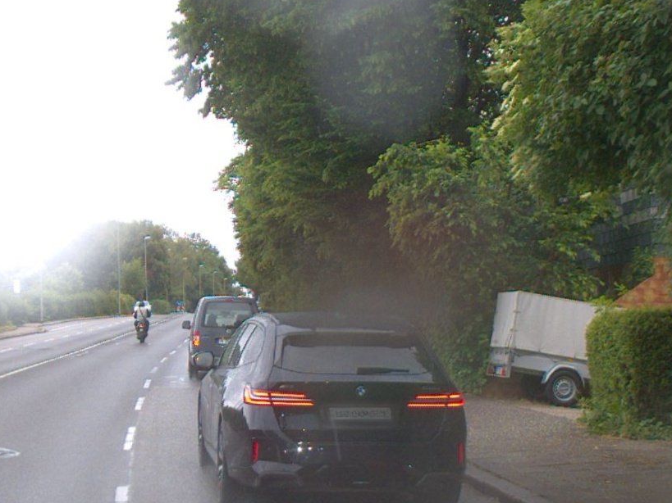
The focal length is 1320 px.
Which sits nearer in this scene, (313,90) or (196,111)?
(313,90)

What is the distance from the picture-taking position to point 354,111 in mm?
28257

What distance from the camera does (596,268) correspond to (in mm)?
25991

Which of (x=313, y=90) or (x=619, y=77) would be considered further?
(x=313, y=90)

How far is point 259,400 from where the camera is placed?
9.09 meters

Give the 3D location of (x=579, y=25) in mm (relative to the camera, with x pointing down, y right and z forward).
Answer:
(-1976, 2227, 12519)

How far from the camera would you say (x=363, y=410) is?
30.0ft

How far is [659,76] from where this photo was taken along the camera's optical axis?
1125 cm

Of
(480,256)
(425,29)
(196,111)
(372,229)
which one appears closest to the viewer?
(480,256)

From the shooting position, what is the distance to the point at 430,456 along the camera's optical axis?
9.23 m

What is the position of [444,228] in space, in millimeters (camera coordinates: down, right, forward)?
(-349, 1795, 22458)

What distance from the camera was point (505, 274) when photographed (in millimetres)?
22573

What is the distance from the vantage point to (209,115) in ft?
113

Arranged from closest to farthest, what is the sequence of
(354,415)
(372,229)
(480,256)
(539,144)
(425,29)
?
(354,415) → (539,144) → (480,256) → (425,29) → (372,229)

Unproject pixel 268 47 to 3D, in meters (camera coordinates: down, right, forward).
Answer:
(-4.41, -1.54, 30.24)

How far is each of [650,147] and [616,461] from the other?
8.99ft

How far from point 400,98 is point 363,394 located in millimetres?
19253

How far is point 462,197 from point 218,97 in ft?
39.8

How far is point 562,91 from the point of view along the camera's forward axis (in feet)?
40.4

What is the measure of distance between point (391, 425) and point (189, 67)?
25.0m

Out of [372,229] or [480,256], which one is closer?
[480,256]

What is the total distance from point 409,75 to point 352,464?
1953 cm

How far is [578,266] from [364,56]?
1027 cm
